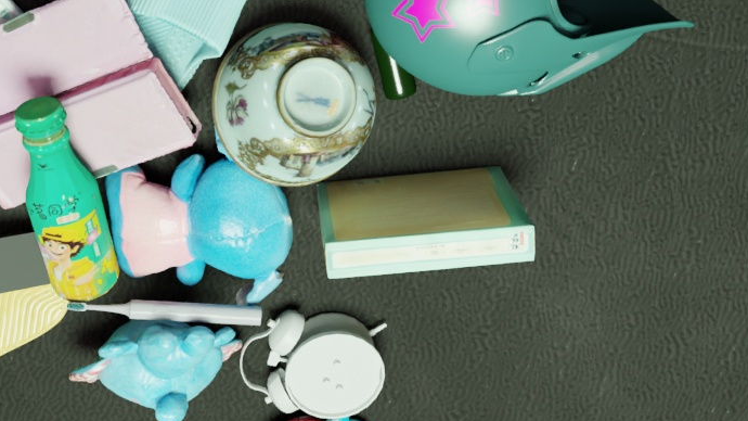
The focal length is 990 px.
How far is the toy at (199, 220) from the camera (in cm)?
99.0
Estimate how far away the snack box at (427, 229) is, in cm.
97.3
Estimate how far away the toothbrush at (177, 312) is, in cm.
96.7
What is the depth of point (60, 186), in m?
0.90
